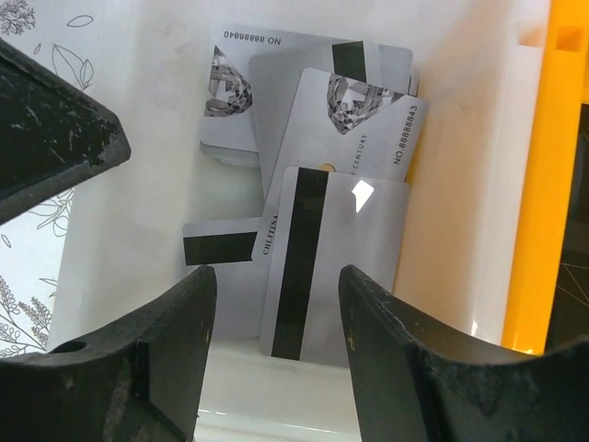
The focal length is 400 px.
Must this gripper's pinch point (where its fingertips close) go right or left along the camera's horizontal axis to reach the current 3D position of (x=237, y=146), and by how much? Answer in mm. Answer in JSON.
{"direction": "left", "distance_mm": 20}

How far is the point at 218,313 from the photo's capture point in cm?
18.0

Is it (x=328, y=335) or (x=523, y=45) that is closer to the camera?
(x=523, y=45)

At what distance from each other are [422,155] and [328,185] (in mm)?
40

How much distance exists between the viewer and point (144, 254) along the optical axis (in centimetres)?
18.2

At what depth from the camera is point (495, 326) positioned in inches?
4.24

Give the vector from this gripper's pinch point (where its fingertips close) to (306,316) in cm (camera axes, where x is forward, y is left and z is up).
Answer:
(2.8, -1.2, -2.2)

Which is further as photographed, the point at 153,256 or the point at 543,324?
the point at 153,256

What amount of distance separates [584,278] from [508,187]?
0.367 feet

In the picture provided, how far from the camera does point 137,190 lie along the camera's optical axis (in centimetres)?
18.3

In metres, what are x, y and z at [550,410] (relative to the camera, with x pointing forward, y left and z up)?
(0.039, -0.025, -0.018)

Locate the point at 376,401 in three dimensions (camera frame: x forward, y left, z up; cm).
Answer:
(9.2, -1.9, -4.2)

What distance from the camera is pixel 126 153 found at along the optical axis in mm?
109

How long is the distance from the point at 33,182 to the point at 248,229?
105 mm

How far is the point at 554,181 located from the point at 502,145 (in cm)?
1.7

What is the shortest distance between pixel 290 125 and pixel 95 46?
102 millimetres

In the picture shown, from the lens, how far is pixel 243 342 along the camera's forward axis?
182mm

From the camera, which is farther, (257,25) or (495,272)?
(257,25)

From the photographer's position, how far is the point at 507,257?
109mm

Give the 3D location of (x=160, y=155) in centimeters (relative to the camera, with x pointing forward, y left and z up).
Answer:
(18.3, 6.3, 3.1)

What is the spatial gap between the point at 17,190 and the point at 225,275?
110 mm

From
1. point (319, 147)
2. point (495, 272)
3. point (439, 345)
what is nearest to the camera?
point (439, 345)

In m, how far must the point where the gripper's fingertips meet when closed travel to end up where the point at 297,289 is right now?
0.030

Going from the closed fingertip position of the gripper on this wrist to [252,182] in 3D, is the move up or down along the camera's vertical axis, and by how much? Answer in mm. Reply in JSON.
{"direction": "up", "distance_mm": 38}

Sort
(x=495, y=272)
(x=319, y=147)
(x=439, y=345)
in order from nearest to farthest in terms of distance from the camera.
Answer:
1. (x=439, y=345)
2. (x=495, y=272)
3. (x=319, y=147)

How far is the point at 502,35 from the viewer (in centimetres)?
11.3

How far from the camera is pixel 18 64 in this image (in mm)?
81
